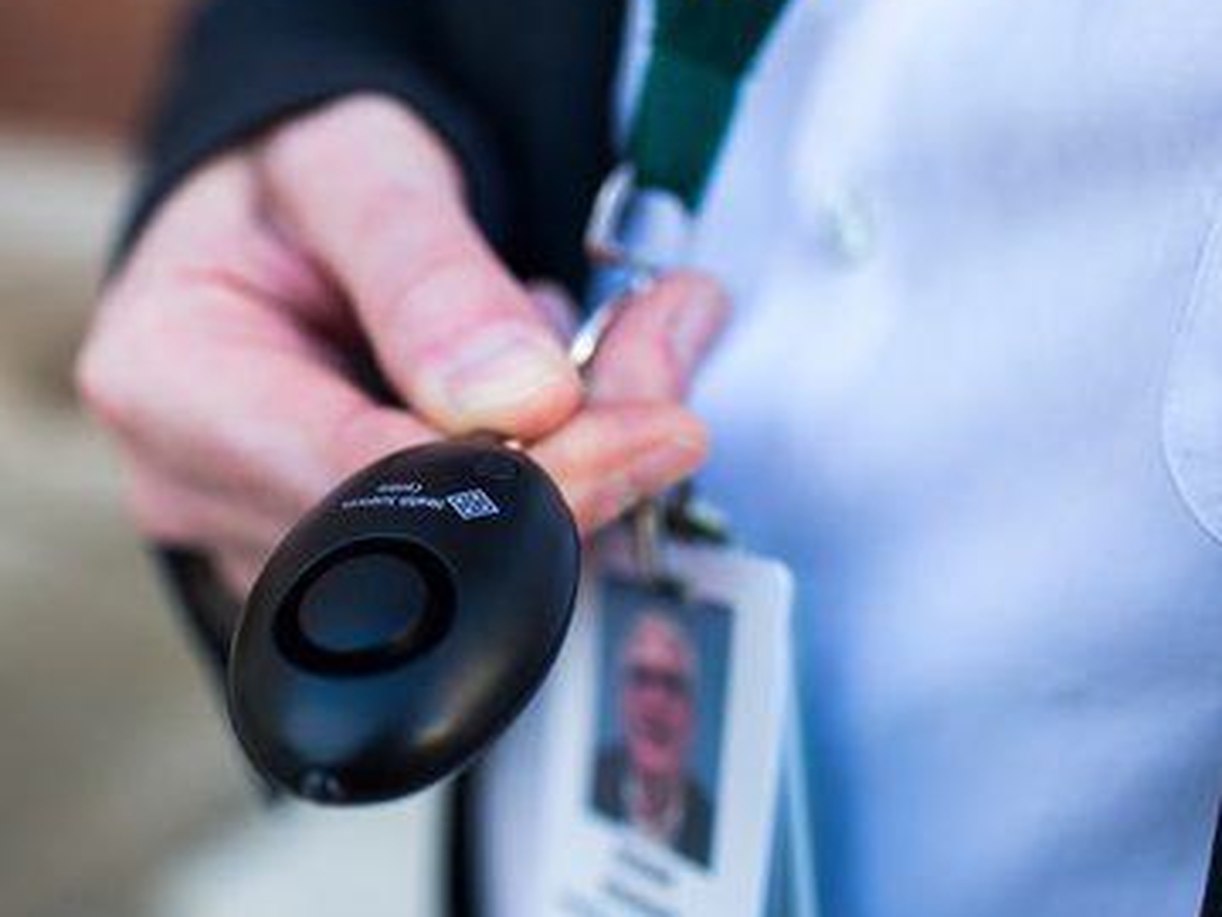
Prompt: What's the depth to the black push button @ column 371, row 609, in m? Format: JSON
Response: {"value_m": 0.307}

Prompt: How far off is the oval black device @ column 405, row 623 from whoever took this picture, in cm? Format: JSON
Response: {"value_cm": 30.7}

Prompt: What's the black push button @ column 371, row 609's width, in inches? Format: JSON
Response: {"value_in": 0.9}

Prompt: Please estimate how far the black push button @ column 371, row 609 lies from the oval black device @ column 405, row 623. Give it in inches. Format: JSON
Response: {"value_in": 0.2}

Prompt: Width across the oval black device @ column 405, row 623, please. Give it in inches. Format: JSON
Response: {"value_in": 1.5}

